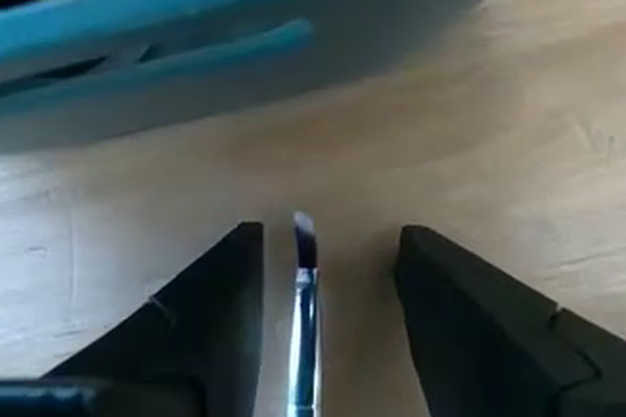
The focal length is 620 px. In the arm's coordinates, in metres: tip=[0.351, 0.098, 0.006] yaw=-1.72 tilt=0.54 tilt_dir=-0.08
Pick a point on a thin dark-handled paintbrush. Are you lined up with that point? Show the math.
Thin dark-handled paintbrush: pixel (303, 354)
Where the gripper would land: (329, 256)
Gap right in the picture ~ -0.005 m
Gap up in the picture ~ -0.017 m
Picture right, in the arm's axes = (cos(yaw), sin(yaw)) = (cos(-1.72), sin(-1.72)) = (-0.149, -0.989)
Picture up, in the arm's axes = (-sin(yaw), cos(yaw)) = (0.989, -0.149)
Move = gap right * picture right + gap up * picture up = -0.005 * (-0.149, -0.989) + (-0.017) * (0.989, -0.149) = (-0.016, 0.007) m
Target = tip + move = (0.351, 0.098) + (-0.016, 0.007) = (0.335, 0.105) m
Length of the move = sqrt((-0.016)**2 + 0.007**2) = 0.017 m
Lined up (within 0.02 m)? 0.017 < 0.02, so yes
